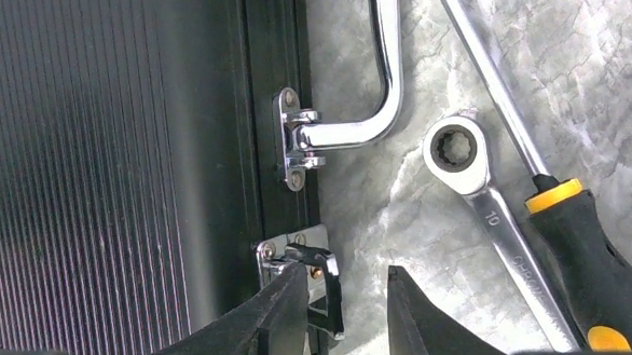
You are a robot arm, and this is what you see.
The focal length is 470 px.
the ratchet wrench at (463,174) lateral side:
right
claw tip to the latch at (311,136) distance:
4.7 centimetres
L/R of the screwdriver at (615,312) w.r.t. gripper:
right
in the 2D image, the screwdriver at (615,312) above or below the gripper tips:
below
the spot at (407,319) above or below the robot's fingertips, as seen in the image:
below
